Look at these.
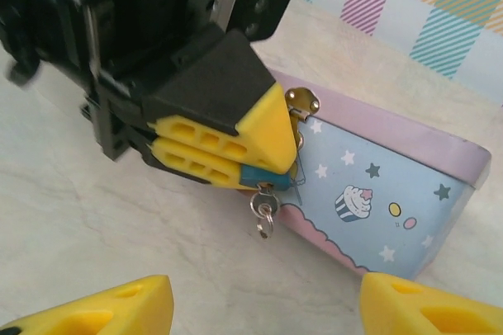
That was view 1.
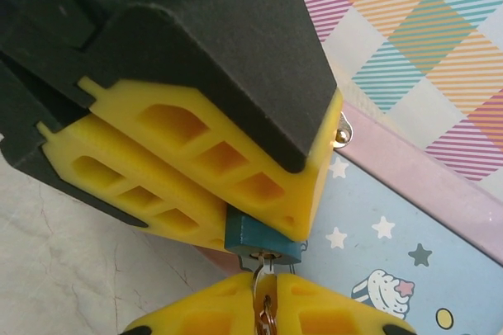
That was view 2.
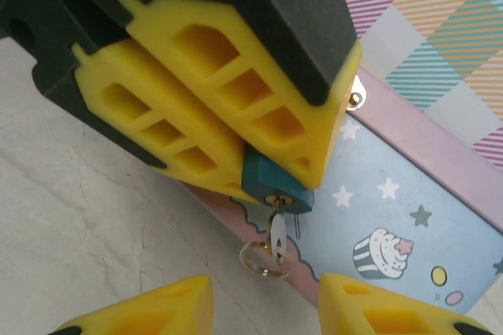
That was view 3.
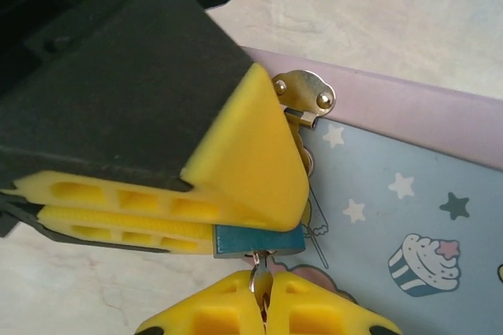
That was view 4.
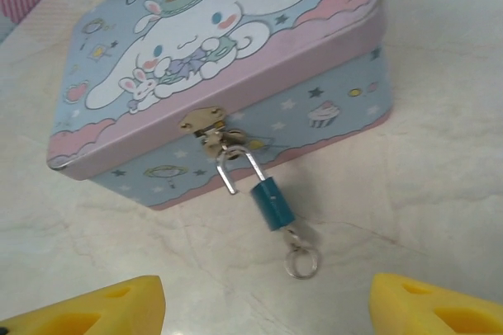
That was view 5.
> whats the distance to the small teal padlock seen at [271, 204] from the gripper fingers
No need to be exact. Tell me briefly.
My estimate: 7 centimeters.
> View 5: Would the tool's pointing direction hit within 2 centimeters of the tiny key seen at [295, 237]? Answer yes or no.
No
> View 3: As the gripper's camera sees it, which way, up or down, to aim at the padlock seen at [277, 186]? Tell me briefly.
Go up.
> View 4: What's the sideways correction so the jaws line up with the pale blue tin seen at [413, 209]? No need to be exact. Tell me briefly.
4 centimeters to the right, approximately.
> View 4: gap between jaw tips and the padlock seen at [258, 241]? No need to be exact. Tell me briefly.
approx 2 centimeters
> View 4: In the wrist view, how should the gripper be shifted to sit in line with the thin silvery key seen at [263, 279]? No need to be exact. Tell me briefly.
Go 0 centimeters to the left and 1 centimeter up.
